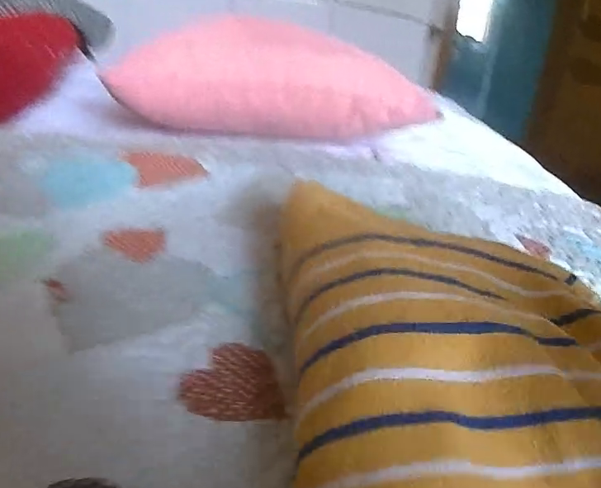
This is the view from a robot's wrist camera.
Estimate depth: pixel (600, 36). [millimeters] 2371
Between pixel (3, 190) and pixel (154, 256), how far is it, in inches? 7.9
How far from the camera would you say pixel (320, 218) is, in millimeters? 327
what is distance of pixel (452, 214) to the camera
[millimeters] 520
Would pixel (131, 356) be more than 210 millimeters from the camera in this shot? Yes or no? yes
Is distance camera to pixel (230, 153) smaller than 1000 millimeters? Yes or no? yes
